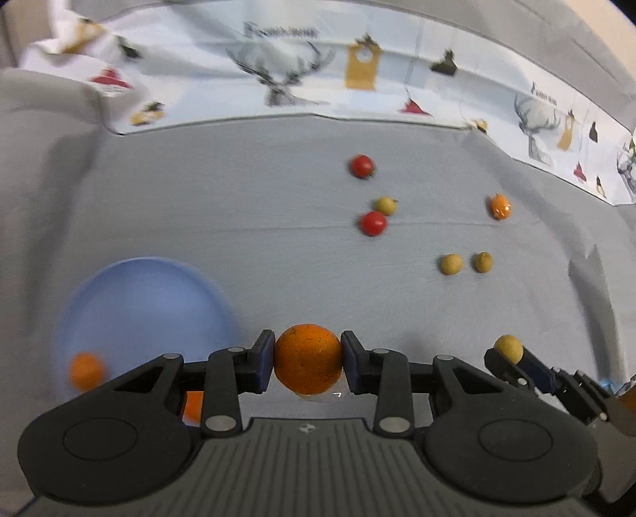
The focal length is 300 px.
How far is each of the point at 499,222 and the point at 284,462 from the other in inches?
18.74

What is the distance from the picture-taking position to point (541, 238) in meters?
0.396

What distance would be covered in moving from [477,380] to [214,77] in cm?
56.0

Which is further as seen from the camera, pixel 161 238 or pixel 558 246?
pixel 558 246

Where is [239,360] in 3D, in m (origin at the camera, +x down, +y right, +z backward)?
(0.034, -0.025, -0.101)

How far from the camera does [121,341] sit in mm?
236

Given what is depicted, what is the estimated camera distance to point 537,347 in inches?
12.02

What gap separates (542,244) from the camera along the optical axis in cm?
39.0

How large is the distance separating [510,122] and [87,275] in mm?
842

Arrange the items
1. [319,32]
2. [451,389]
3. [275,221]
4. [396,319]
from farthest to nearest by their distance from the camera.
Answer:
[319,32] > [275,221] > [396,319] > [451,389]

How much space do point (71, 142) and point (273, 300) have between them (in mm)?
322

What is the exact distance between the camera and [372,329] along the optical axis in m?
0.294

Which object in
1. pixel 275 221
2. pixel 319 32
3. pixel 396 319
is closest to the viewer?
pixel 396 319

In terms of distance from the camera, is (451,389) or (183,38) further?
(183,38)

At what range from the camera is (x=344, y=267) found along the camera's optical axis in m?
0.323

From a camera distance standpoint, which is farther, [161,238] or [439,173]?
[439,173]

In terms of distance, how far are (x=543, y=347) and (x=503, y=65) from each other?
0.538 meters

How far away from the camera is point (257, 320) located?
28.2 cm

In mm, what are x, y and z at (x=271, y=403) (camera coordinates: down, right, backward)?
(125, -35, -247)

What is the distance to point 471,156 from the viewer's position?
1.467ft

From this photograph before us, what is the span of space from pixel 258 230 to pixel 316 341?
0.727ft

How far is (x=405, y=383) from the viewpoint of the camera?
7.8 centimetres

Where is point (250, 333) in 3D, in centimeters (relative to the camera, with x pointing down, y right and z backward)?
(6.5, -5.7, -27.5)
